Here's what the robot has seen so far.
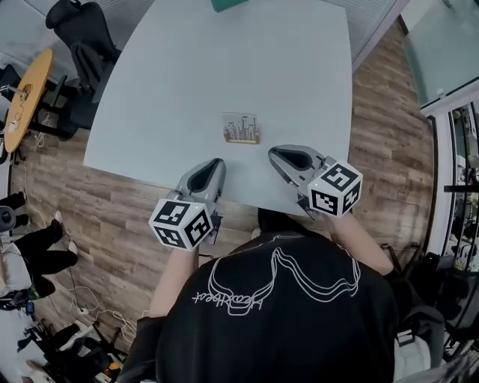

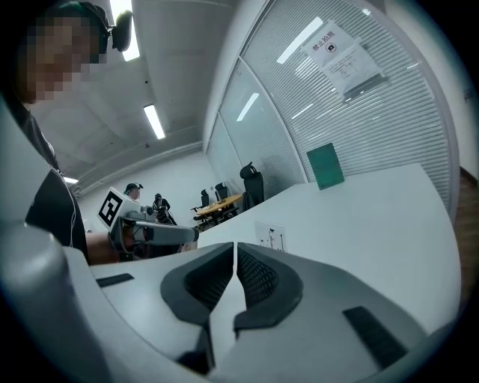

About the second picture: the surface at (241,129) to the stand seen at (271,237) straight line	1.71 metres
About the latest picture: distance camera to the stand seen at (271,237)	0.21 metres
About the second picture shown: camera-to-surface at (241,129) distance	1.60 metres
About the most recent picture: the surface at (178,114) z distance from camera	2.90 metres
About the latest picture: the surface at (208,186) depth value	4.09 metres
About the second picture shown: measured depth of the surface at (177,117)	2.96 metres
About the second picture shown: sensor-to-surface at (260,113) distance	1.15 metres
